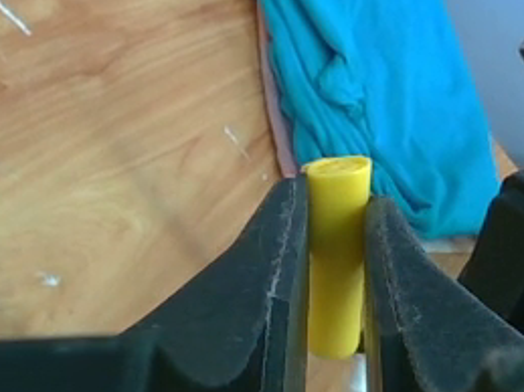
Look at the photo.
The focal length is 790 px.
For this image, determine the depth of the yellow cap located at (334,259). Tell me briefly.

About 14.5 centimetres from the camera.

depth check: the surface at (217,10) vs the surface at (482,344), which is farther
Tell me briefly.

That's the surface at (217,10).

How far back from the lens is the surface at (369,33)? Tell me briefly.

It's about 58.1 centimetres away.

Could you estimate how far the surface at (160,296) is from the camera? Tell me briefly.

It's roughly 40.4 centimetres from the lens.

Does the surface at (233,61) lie beyond 20 centimetres of the camera? Return a boolean.

true

Depth reading at the surface at (215,225)? Tell me briefly.

Depth: 44.6 centimetres.

Compute the depth of the surface at (456,355) in camera coordinates. Tell me briefly.

7.6 centimetres, roughly.

Measure how far the yellow cap located at (334,259) and the surface at (233,61) are from each other. Tell me briefly.

It comes to 38.8 centimetres.

